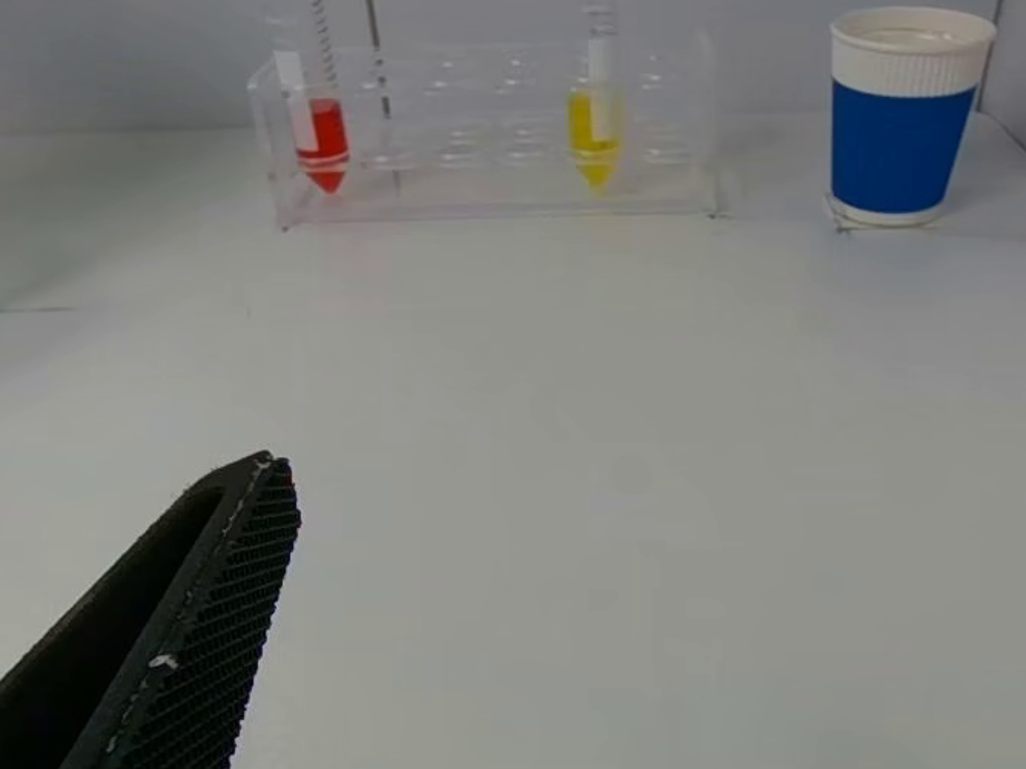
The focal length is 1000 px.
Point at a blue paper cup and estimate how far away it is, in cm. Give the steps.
Location: (913, 52)
Edge pixels: (833, 116), (967, 117)
Size in the image = √((967 - 833)² + (117 - 116)²) = 134 px
Actual size ≈ 6.3 cm
Depth = focal length · actual size / size in the image = 1000 · 6.3 / 134 = 47.0 cm
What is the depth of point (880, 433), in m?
0.371
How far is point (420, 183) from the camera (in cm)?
54.3
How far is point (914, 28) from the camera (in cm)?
50.6
